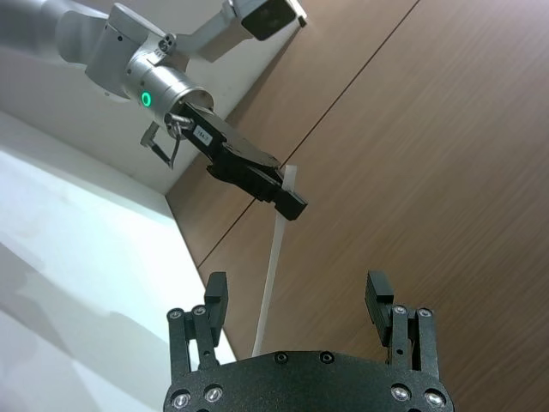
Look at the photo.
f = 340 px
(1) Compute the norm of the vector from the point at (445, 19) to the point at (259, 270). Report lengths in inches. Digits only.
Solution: 23.2
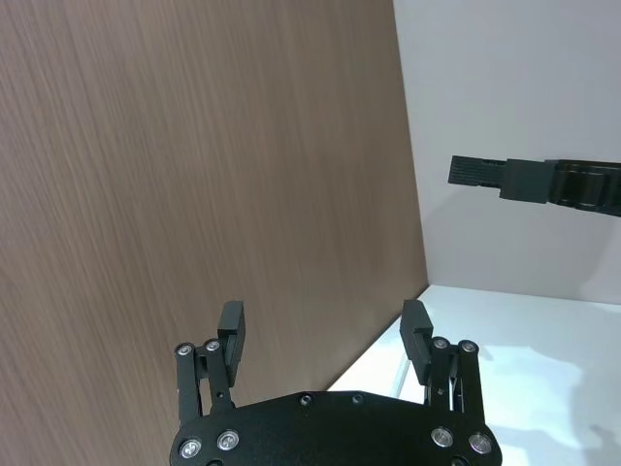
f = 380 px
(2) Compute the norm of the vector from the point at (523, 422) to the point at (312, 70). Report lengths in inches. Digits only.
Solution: 19.9
